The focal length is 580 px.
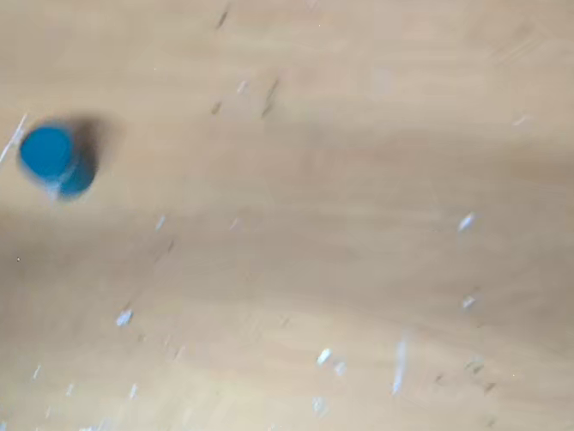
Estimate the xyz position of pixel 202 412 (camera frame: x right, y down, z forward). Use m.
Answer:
(-0.046, 0.100, 0.315)

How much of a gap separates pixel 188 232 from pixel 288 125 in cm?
9.0

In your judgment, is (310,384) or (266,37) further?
(266,37)

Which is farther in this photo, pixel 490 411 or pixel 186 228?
pixel 186 228

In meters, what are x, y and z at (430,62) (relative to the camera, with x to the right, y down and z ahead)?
(0.095, -0.094, 0.379)

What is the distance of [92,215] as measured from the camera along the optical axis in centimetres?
36.0

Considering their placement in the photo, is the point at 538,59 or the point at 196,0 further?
the point at 196,0

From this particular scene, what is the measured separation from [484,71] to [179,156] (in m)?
0.204

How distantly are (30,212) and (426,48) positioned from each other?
27.4cm

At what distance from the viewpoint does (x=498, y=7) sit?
390 millimetres

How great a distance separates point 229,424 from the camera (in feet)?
1.022

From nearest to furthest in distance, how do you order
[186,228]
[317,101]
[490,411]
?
1. [490,411]
2. [186,228]
3. [317,101]

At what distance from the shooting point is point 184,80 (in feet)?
1.275

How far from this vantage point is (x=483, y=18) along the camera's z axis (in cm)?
38.8

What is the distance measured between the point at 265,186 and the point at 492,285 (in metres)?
0.144

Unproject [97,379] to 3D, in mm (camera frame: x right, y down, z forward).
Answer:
(-106, 86, 326)

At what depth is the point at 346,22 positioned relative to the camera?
395 millimetres

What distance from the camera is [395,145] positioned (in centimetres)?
36.0

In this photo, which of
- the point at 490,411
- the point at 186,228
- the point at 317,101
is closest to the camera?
the point at 490,411

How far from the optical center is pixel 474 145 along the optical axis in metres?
0.356

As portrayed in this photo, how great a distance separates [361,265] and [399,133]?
0.279 ft

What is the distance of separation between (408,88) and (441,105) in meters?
0.023

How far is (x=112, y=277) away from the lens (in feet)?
1.133
